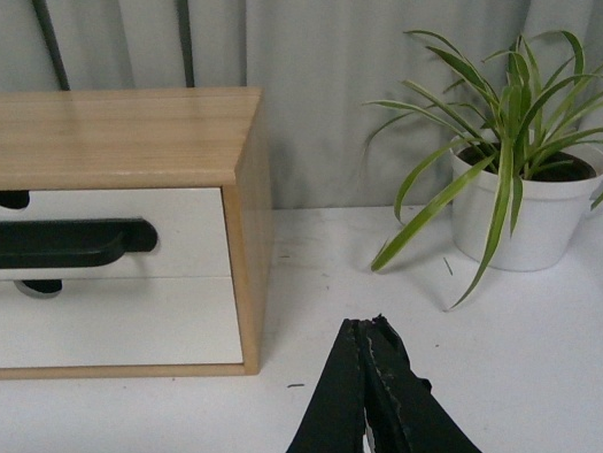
I'd like to know the distance between the spot at pixel 535,342 and the cabinet at 244,221.
Options: 71.3 centimeters | 32.6 centimeters | 14.9 centimeters
32.6 centimeters
What's the range from the camera to the spot at pixel 601,169?
Options: 52.5 centimeters | 150.3 centimeters | 105.8 centimeters | 74.5 centimeters
52.5 centimeters
Measure the straight-line distance from the spot at pixel 183,193 to the spot at pixel 446,374.
Options: 14.1 centimeters | 60.0 centimeters | 29.1 centimeters | 6.9 centimeters
29.1 centimeters
How much is the distance from the spot at pixel 83,424 to the spot at pixel 38,86?
Options: 147.4 centimeters | 79.7 centimeters | 43.1 centimeters | 272.6 centimeters
43.1 centimeters
Is it the case that the cabinet at 244,221 is closer to the camera than the spot at pixel 446,374?
Options: No | Yes
Yes
Is it the spot at pixel 535,342 or the spot at pixel 38,86 that's closer to the camera?
Options: the spot at pixel 38,86 | the spot at pixel 535,342
the spot at pixel 535,342
